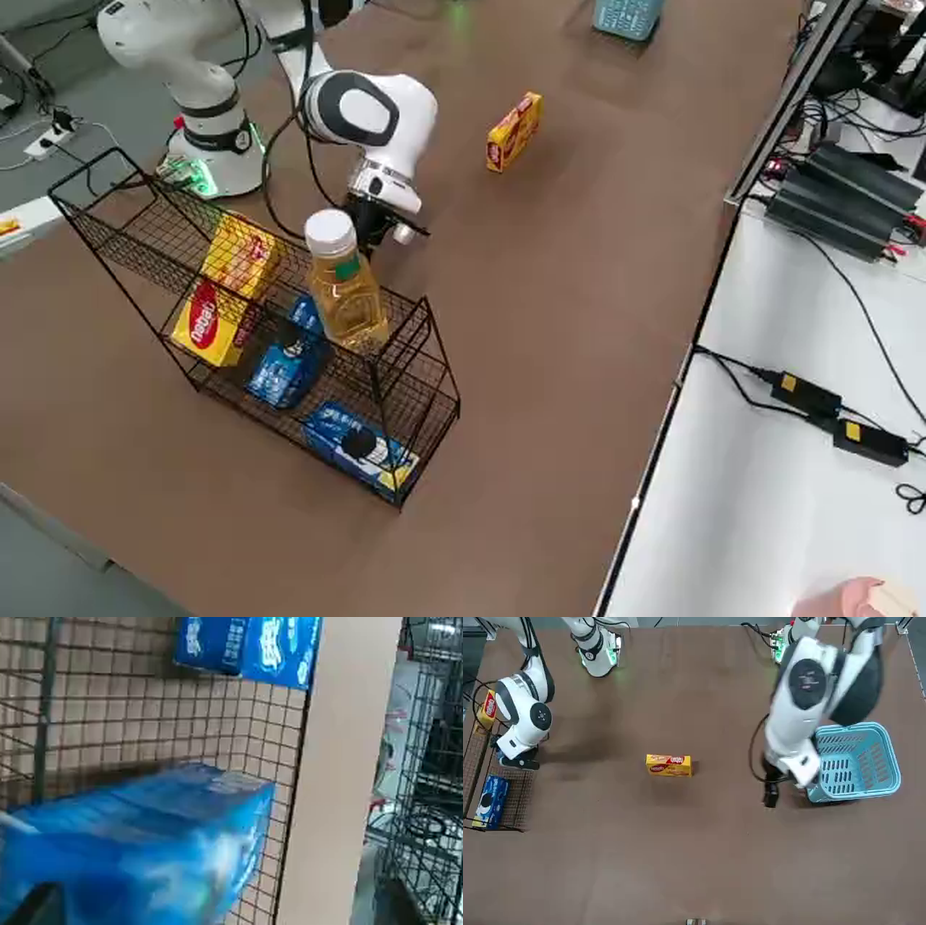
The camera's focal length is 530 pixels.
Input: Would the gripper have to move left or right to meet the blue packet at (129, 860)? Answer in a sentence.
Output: From the hand's current position, the blue packet at (129, 860) is to the left.
